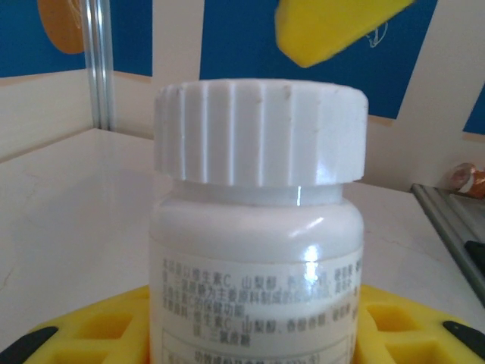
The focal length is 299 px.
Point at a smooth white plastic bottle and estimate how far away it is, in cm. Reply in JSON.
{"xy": [254, 251], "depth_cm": 4.9}
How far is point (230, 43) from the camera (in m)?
0.604
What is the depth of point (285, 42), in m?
0.117
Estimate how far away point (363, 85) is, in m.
0.578
